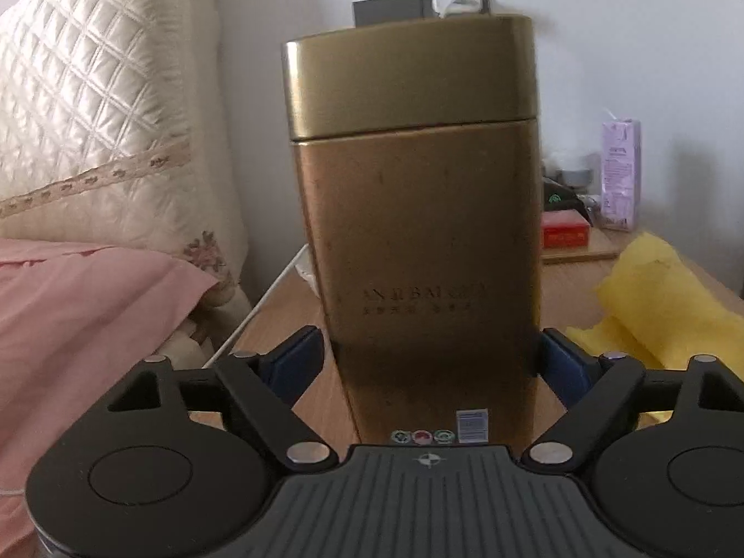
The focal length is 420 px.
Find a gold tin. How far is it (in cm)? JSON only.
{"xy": [418, 218], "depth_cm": 10.9}
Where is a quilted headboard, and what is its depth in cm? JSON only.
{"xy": [98, 104], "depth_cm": 35.5}
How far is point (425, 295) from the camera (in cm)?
11.5
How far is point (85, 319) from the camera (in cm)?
25.7
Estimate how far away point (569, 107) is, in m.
0.517
